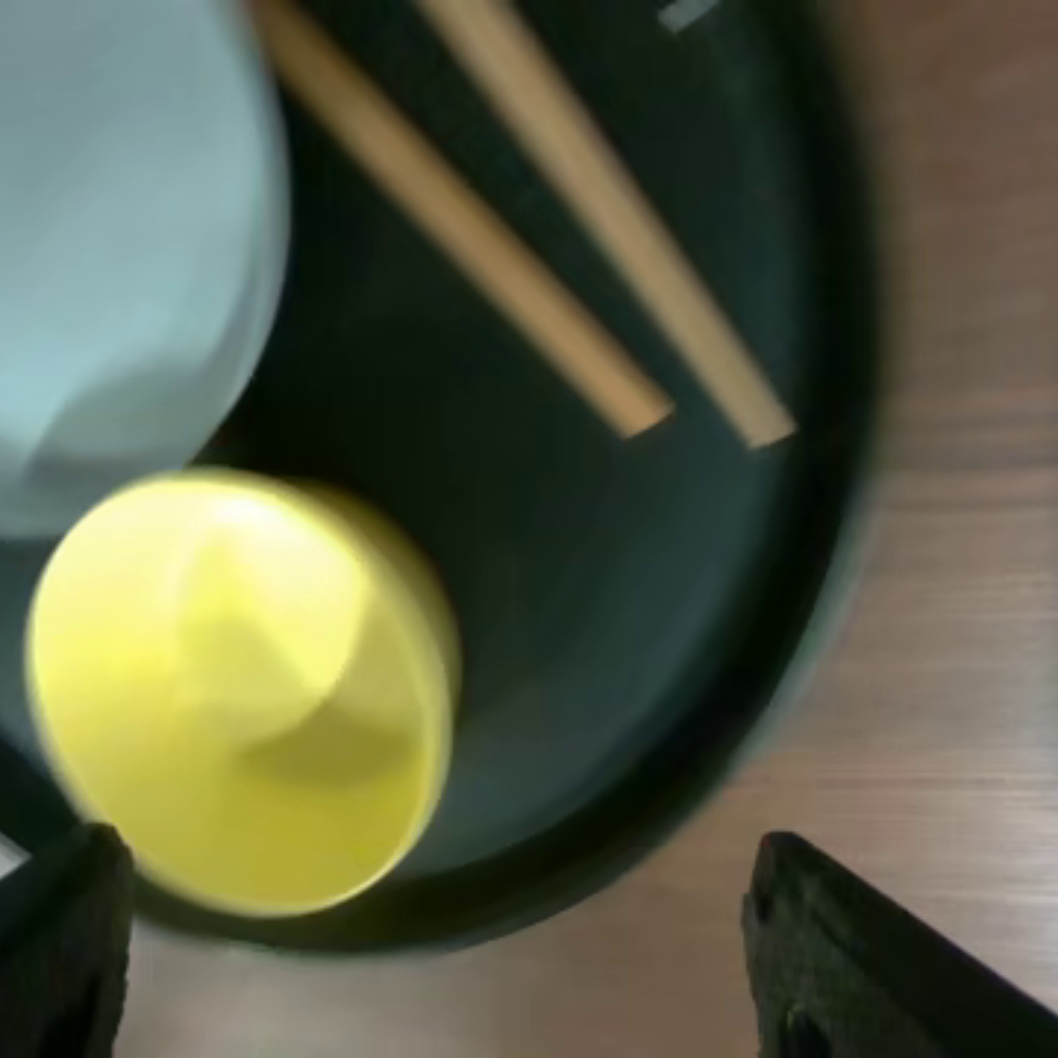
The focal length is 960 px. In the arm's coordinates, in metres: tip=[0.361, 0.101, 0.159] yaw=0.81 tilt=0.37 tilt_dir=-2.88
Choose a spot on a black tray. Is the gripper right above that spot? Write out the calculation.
Black tray: pixel (633, 556)
Going straight down, the gripper lands at: (635, 521)
Gap right in the image ≈ 0.000 m
Gap up in the image ≈ -0.010 m
Image right, in the arm's axes = (cos(yaw), sin(yaw)) = (cos(0.81), sin(0.81)) = (0.689, 0.724)
Image up, in the arm's axes = (-sin(yaw), cos(yaw)) = (-0.724, 0.689)
Move = gap right × image right + gap up × image up = 0.000 × (0.689, 0.724) + (-0.010) × (-0.724, 0.689) = (0.007, -0.007) m
New position = tip + move = (0.361, 0.101) + (0.007, -0.007) = (0.368, 0.094) m
Length of the move = √(0.007² + (-0.007)²) = 0.010 m
Lined up (within 0.02 m)? 0.010 < 0.02, so yes
